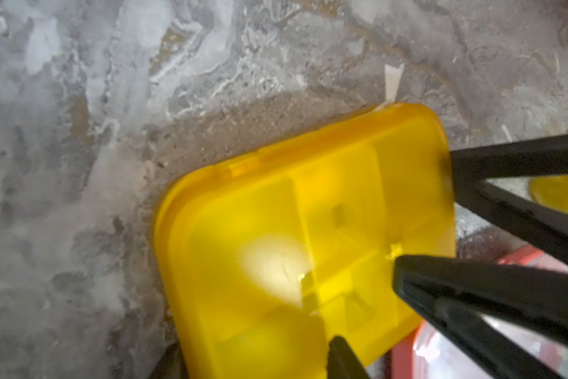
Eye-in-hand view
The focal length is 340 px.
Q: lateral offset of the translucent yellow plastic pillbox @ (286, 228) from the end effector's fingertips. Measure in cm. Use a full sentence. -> With respect to the gripper tips, the lateral displacement of the translucent yellow plastic pillbox @ (286, 228) is 0.8 centimetres to the right.
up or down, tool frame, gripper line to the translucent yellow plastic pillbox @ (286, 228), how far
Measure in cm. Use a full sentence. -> On the wrist cam picture, the translucent yellow plastic pillbox @ (286, 228) is away from where the fingers aim, vertically, by 3.5 centimetres up.
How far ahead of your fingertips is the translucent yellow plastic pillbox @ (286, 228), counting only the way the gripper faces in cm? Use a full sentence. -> In the pointing direction, the distance still to close between the jaws and the translucent yellow plastic pillbox @ (286, 228) is 0.7 centimetres.
